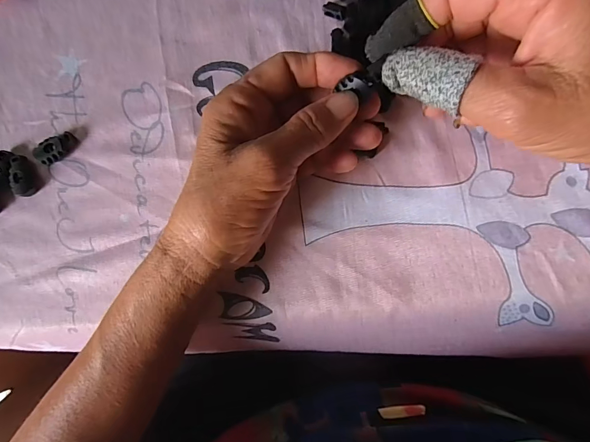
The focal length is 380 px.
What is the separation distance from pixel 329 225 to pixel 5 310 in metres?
0.23

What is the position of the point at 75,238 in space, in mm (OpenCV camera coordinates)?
(-152, 12, 246)

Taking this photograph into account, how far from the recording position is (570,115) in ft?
0.51

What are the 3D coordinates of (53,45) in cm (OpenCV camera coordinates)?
(-17.6, -12.9, 24.8)

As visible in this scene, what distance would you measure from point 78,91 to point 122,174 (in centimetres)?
7.0

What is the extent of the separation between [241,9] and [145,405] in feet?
0.86

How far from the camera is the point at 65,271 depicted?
9.67 inches

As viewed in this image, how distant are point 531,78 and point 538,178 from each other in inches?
4.06

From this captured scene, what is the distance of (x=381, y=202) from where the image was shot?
0.24 meters

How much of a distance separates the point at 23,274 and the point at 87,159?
91 millimetres

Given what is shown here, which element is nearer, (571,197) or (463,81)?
(463,81)

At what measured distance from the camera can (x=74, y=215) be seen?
247mm

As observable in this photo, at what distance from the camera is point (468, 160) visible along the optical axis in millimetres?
243

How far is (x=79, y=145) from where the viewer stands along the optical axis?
24.7cm

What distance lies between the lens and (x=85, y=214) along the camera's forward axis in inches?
9.73

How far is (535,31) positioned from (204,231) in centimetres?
16.2

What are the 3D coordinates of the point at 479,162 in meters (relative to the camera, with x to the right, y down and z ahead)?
(0.112, -0.037, 0.243)

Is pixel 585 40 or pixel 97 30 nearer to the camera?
pixel 585 40

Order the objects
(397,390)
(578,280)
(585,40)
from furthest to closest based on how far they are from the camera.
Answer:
(397,390) → (578,280) → (585,40)

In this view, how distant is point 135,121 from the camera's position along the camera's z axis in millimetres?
246

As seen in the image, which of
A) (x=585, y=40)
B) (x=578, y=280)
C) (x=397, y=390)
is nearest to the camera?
(x=585, y=40)

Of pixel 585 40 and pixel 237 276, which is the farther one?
pixel 237 276

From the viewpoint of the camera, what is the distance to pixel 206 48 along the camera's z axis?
0.812 feet
